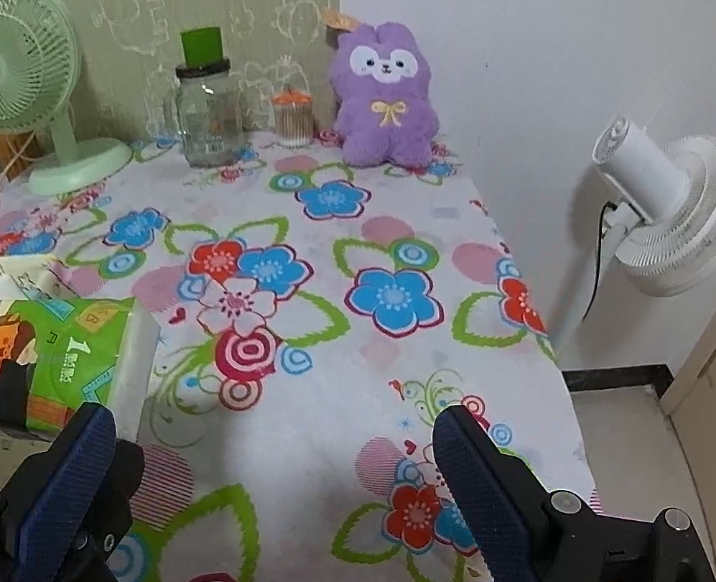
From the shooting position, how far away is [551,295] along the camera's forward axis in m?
0.937

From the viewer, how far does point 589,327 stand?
103.0 cm

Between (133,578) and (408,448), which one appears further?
(408,448)

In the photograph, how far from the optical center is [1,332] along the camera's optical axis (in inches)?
4.74

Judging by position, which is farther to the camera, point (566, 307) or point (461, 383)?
point (566, 307)

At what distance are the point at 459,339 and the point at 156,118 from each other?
604mm

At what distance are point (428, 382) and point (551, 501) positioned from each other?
0.228m

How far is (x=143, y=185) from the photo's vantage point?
524mm

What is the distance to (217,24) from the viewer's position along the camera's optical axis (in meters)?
0.558

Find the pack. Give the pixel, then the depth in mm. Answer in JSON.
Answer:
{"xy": [54, 366], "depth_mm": 116}

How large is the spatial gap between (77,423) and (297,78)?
2.131 feet

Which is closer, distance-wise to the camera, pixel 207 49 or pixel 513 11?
pixel 207 49

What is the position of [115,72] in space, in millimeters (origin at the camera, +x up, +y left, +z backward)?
(365, 379, -580)

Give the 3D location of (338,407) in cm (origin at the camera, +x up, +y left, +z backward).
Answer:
(-7.6, 1.1, -28.4)

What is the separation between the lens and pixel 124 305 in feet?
0.442

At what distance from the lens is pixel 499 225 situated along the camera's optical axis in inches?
32.03

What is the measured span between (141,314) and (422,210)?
0.390 meters

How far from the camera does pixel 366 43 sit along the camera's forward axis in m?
0.547

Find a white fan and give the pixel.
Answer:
[672, 208]
